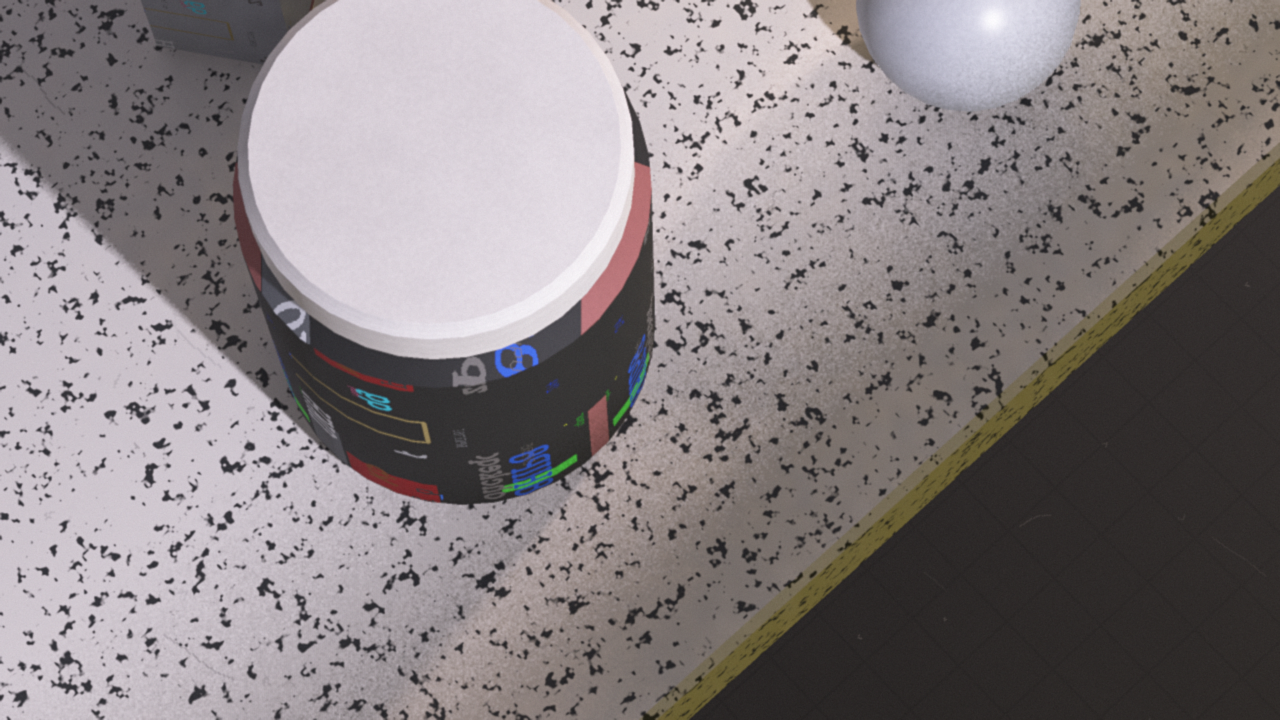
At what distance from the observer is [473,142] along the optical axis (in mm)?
625

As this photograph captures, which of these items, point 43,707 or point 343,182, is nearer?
point 343,182

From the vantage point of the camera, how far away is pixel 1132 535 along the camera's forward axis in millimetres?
1371

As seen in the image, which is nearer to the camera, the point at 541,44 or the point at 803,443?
the point at 541,44

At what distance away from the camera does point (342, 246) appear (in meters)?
0.620

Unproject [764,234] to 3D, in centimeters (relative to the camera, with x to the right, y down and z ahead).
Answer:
(2.4, -2.4, 72.8)

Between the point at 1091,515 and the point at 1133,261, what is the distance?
2.155 feet

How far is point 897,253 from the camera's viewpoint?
28.60 inches

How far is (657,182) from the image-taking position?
731 millimetres

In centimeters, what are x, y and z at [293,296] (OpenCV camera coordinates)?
(-5.8, -1.1, 62.9)

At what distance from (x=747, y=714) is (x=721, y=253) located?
0.644 m

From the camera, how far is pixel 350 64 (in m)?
0.630

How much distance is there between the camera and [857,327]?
722mm

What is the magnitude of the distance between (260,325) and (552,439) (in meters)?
0.075

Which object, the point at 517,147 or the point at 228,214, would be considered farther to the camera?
the point at 228,214

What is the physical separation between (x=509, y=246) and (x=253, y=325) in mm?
117

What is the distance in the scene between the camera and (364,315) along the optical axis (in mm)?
617
